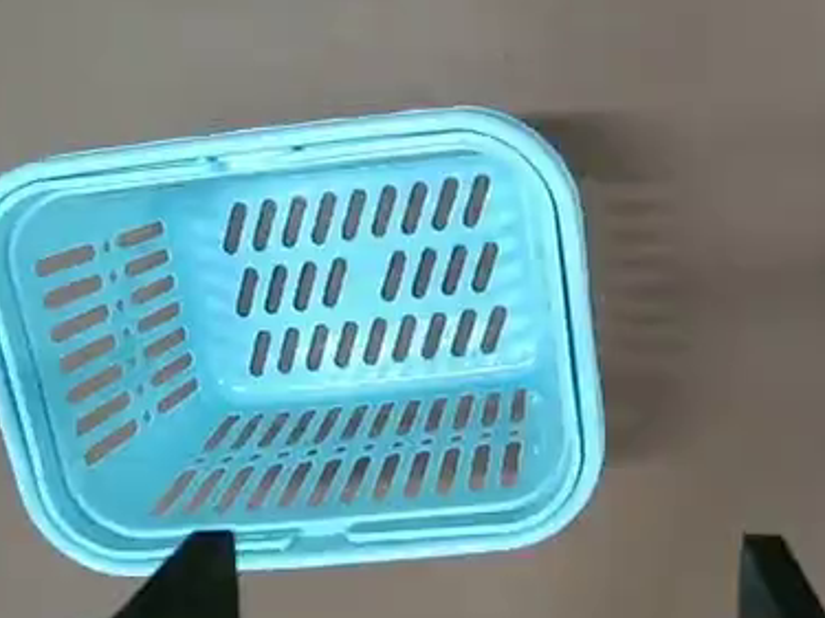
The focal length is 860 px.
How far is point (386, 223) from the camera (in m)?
0.604
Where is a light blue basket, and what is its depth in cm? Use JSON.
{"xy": [306, 337], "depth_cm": 62.7}
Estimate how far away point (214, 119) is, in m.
0.595
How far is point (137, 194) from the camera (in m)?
0.553
